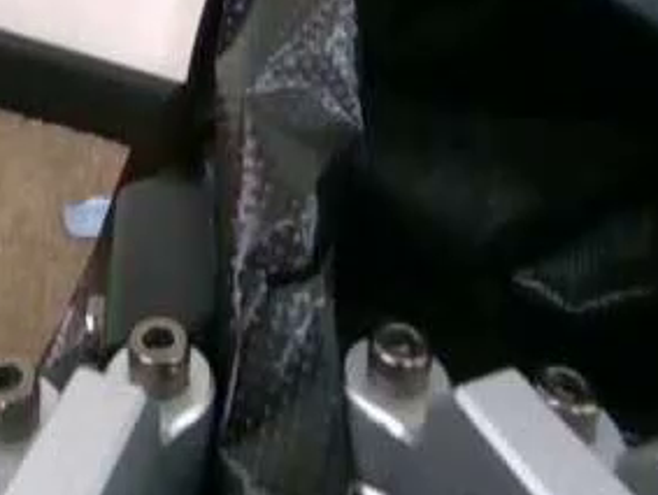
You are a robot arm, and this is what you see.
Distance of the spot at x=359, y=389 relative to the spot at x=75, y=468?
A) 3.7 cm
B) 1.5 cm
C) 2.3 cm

A)

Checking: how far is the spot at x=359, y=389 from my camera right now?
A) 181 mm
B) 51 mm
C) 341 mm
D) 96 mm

D)

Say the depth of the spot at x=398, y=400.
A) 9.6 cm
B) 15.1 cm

A)

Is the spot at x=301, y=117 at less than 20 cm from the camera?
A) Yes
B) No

A)

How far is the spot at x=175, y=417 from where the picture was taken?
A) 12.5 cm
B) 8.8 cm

B)

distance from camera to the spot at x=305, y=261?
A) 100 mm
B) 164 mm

A)

